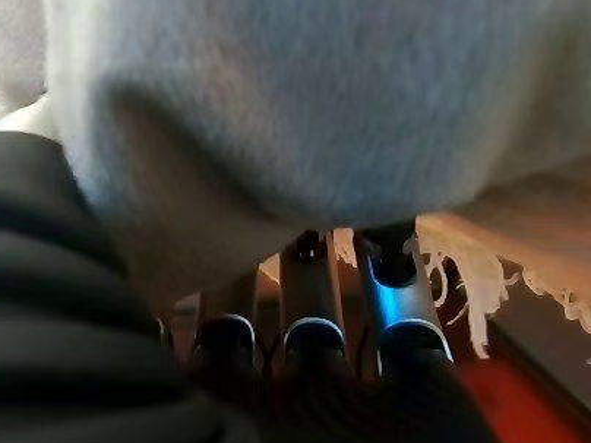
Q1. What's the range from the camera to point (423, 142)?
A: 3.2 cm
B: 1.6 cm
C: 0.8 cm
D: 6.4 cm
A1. D

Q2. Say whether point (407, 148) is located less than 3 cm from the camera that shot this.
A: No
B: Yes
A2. A

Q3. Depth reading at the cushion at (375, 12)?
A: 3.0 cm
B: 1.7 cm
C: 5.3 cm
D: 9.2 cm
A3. C

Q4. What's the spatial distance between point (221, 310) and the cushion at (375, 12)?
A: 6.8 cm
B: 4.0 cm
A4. A

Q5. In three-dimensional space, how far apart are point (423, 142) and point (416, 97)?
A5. 0.7 cm.

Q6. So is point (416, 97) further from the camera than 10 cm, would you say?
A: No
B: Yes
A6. A

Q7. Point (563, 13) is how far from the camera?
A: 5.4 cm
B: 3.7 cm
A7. A

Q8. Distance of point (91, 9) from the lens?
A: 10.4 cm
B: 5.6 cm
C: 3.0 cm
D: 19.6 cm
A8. B

